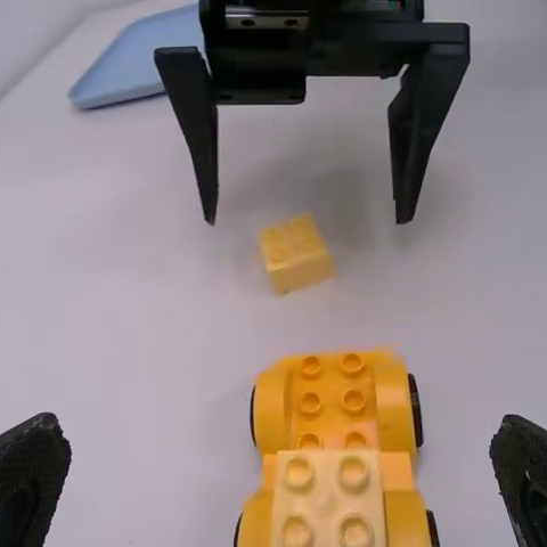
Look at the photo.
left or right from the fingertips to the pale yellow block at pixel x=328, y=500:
right
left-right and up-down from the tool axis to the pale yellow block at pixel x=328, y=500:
right by 1.5 cm, down by 4.1 cm
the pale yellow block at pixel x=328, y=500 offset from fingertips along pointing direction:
1.6 cm
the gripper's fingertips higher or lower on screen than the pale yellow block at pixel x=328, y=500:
higher
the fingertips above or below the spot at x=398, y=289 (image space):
below
